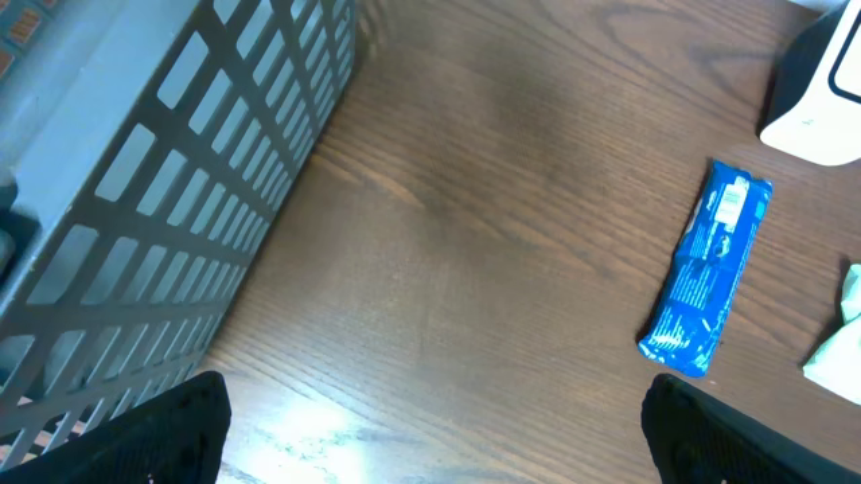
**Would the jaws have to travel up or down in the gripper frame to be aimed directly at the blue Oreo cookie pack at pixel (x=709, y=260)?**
down

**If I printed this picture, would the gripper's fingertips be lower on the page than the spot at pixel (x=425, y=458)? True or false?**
false

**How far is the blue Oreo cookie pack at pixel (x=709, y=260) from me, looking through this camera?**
371mm

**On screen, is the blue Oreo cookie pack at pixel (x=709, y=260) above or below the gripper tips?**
above

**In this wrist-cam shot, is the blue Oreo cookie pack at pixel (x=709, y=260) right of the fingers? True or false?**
true

